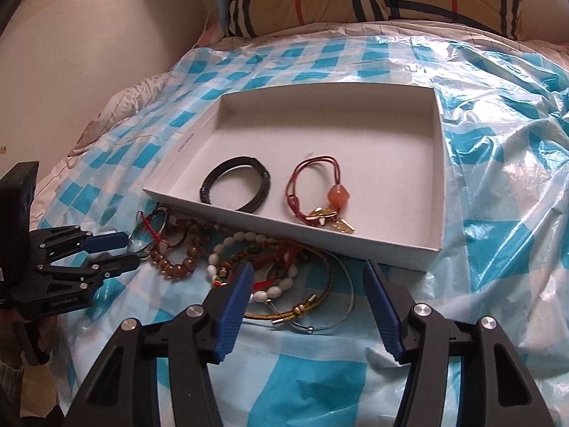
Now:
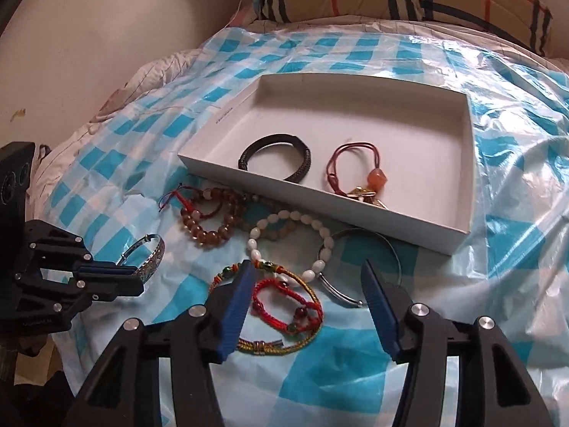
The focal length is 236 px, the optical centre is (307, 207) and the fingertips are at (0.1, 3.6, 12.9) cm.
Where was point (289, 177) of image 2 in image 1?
[248, 202]
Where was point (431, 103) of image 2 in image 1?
[397, 103]
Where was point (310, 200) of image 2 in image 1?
[269, 228]
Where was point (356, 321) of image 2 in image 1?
[322, 350]
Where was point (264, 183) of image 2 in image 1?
[224, 213]
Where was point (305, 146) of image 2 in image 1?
[263, 168]
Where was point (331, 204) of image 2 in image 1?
[290, 231]
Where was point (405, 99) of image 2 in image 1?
[370, 103]
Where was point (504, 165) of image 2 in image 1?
[481, 161]
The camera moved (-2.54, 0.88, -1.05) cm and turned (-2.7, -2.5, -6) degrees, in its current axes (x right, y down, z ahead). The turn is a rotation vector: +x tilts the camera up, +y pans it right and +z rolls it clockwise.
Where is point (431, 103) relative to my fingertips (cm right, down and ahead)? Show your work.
Same point in image 1: (397, 103)
Lens distortion: too large to triangulate
Depth ≈ 22.8 cm
Right of the camera ≈ 14.4 cm
Down from the camera ≈ -12.1 cm
Offset = (right, down, depth) - fingertips = (14.4, -12.1, 22.8) - (0.1, 3.6, 12.9) = (14.3, -15.7, 9.9) cm
If I closed now, would that point be between the fingertips? no
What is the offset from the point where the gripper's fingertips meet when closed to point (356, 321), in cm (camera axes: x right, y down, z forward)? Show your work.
Same point in image 1: (322, 350)
Lens distortion: too large to triangulate
Depth ≈ 13.6 cm
Right of the camera ≈ 3.1 cm
Down from the camera ≈ 7.2 cm
Offset = (right, down, depth) - fingertips = (3.1, 7.2, 13.6) - (0.1, 3.6, 12.9) = (3.0, 3.6, 0.7) cm
If I closed now, would that point be between the fingertips? no
